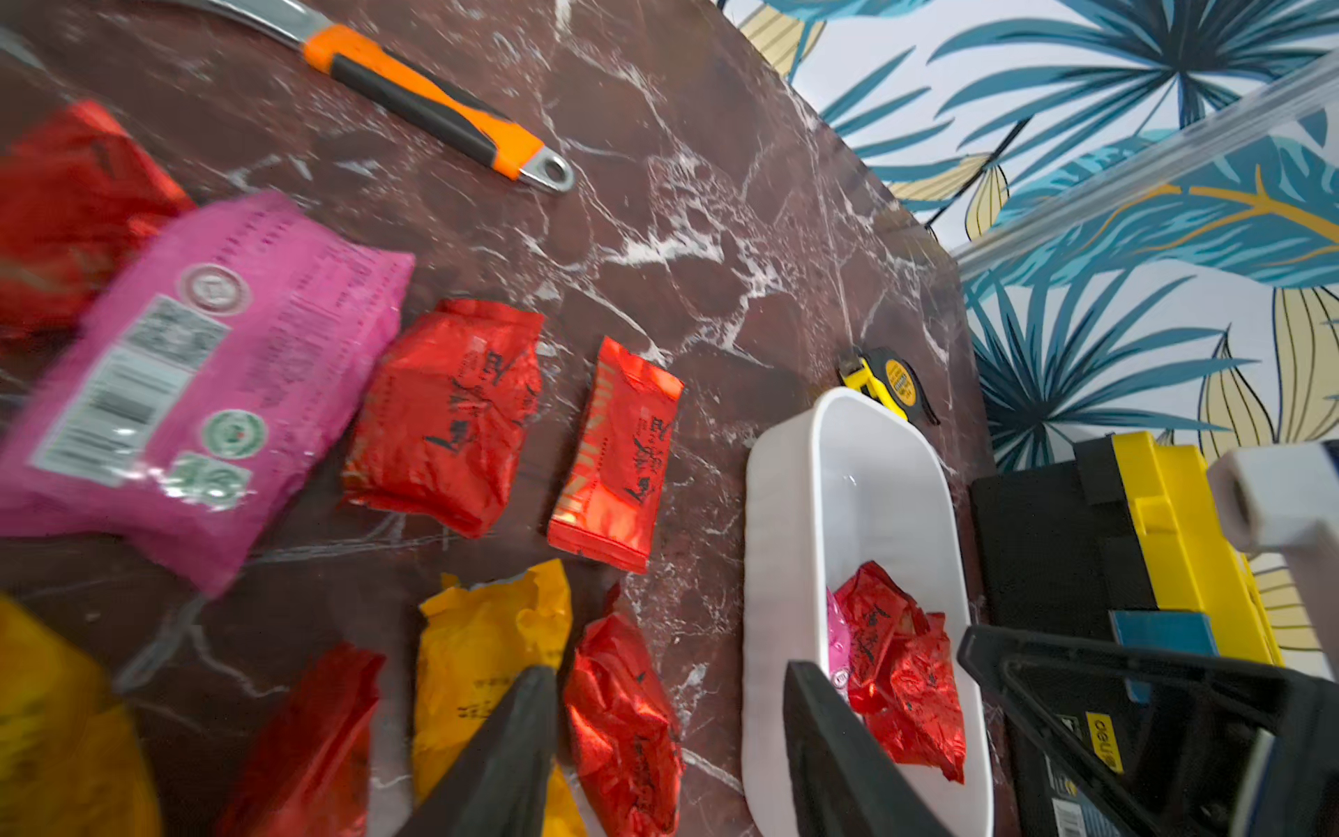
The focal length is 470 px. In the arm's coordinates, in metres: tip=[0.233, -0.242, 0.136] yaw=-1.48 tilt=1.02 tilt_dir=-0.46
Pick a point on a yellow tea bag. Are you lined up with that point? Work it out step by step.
Yellow tea bag: at (499, 629)
Where the gripper would land if lowered straight down: (499, 648)
Offset right in the picture: about 0.000 m
Offset up in the picture: about 0.006 m
Picture right, in the arm's axes = (cos(yaw), sin(yaw)) = (cos(-1.48), sin(-1.48)) = (0.091, -0.996)
Picture up, in the arm's axes = (-sin(yaw), cos(yaw)) = (0.996, 0.091)
Move = offset right * picture right + offset up * picture up = 0.000 * (0.091, -0.996) + 0.006 * (0.996, 0.091) = (0.006, 0.001) m
Goal = tip + move = (0.233, -0.242) + (0.006, 0.001) = (0.239, -0.241) m
Distance to move = sqrt(0.006^2 + 0.001^2) = 0.006 m
Lined up (within 0.02 m)? 0.006 < 0.02, so yes
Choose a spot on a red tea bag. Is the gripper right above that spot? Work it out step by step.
Red tea bag: at (621, 713)
Where the gripper would land if lowered straight down: (499, 648)
Offset right in the picture: about 0.045 m
Offset up in the picture: about -0.022 m
Picture right, in the arm's axes = (cos(yaw), sin(yaw)) = (cos(-1.48), sin(-1.48)) = (0.091, -0.996)
Picture up, in the arm's axes = (-sin(yaw), cos(yaw)) = (0.996, 0.091)
Move = offset right * picture right + offset up * picture up = 0.045 * (0.091, -0.996) + (-0.022) * (0.996, 0.091) = (-0.018, -0.047) m
Goal = tip + move = (0.233, -0.242) + (-0.018, -0.047) = (0.215, -0.289) m
Distance to move = sqrt((-0.018)^2 + (-0.047)^2) = 0.050 m
Lined up (within 0.02 m)? 0.050 >= 0.02, so no
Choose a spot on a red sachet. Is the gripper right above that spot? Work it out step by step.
Red sachet: at (439, 437)
Where the gripper would land if lowered straight down: (499, 648)
Offset right in the picture: about -0.028 m
Offset up in the picture: about 0.065 m
Picture right, in the arm's axes = (cos(yaw), sin(yaw)) = (cos(-1.48), sin(-1.48)) = (0.091, -0.996)
Picture up, in the arm's axes = (-sin(yaw), cos(yaw)) = (0.996, 0.091)
Move = offset right * picture right + offset up * picture up = -0.028 * (0.091, -0.996) + 0.065 * (0.996, 0.091) = (0.062, 0.034) m
Goal = tip + move = (0.233, -0.242) + (0.062, 0.034) = (0.295, -0.208) m
Distance to move = sqrt(0.062^2 + 0.034^2) = 0.071 m
Lined up (within 0.02 m)? 0.071 >= 0.02, so no
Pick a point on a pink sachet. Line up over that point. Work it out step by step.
Pink sachet: at (178, 423)
Where the gripper would land if lowered straight down: (499, 648)
Offset right in the picture: about -0.093 m
Offset up in the picture: about 0.059 m
Picture right, in the arm's axes = (cos(yaw), sin(yaw)) = (cos(-1.48), sin(-1.48)) = (0.091, -0.996)
Picture up, in the arm's axes = (-sin(yaw), cos(yaw)) = (0.996, 0.091)
Move = offset right * picture right + offset up * picture up = -0.093 * (0.091, -0.996) + 0.059 * (0.996, 0.091) = (0.050, 0.098) m
Goal = tip + move = (0.233, -0.242) + (0.050, 0.098) = (0.283, -0.144) m
Distance to move = sqrt(0.050^2 + 0.098^2) = 0.110 m
Lined up before moving (within 0.02 m)? 0.110 >= 0.02, so no
